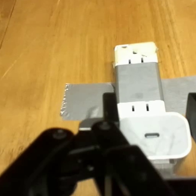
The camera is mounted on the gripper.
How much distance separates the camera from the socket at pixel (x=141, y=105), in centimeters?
About 25.5 centimeters.
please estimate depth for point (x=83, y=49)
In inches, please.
About 14.0 inches.
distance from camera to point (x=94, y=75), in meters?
About 0.326 meters.
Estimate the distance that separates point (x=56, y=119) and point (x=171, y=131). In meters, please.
About 0.159 meters.
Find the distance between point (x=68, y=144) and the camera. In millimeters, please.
About 114 millimeters.
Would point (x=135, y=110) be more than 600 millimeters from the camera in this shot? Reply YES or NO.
NO.
